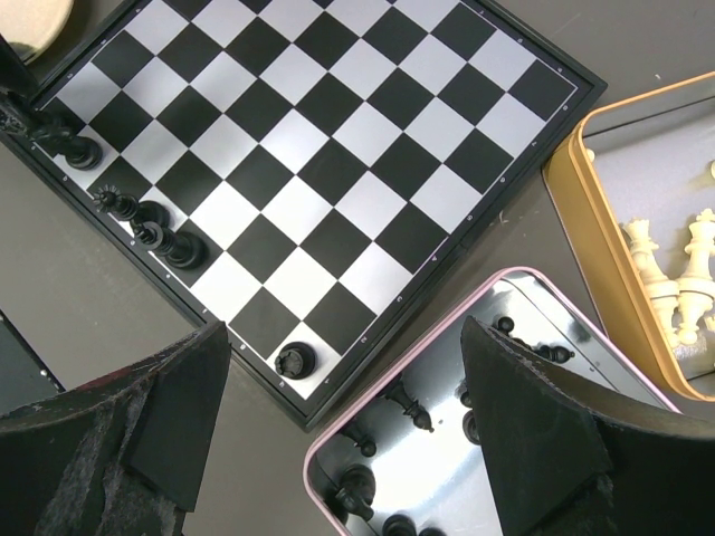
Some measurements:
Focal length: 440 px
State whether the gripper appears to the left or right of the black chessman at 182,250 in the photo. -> right
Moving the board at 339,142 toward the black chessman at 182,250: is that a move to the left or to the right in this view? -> left
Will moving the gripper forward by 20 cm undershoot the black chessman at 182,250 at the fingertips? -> no
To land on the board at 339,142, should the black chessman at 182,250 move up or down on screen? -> up
